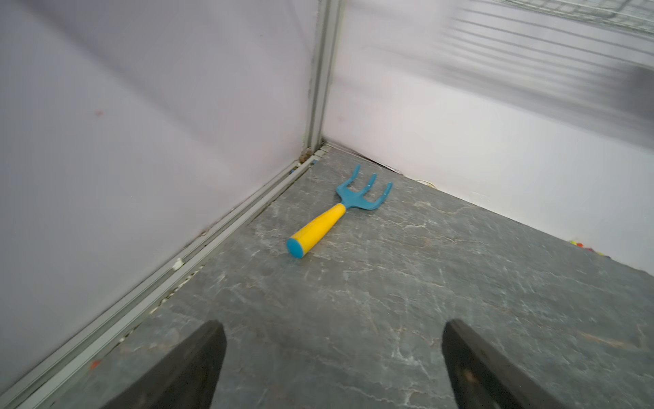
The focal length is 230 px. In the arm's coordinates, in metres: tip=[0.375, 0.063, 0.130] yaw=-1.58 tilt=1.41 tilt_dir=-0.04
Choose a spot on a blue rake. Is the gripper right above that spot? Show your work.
Blue rake: at (339, 215)
Going straight down, the gripper lands: below the picture
Error right in the picture: about 0.033 m
Error up in the picture: about 0.200 m
Picture right, in the arm's axes = (cos(yaw), sin(yaw)) = (cos(-1.58), sin(-1.58)) = (-0.009, -1.000)
Picture up, in the arm's axes = (-sin(yaw), cos(yaw)) = (1.000, -0.009)
Move = error right * picture right + error up * picture up = 0.033 * (-0.009, -1.000) + 0.200 * (1.000, -0.009) = (0.200, -0.035) m
Goal = tip + move = (0.375, 0.063) + (0.200, -0.035) = (0.575, 0.028) m
Length of the move = sqrt(0.200^2 + (-0.035)^2) = 0.203 m
Lined up (within 0.02 m)? 0.203 >= 0.02, so no
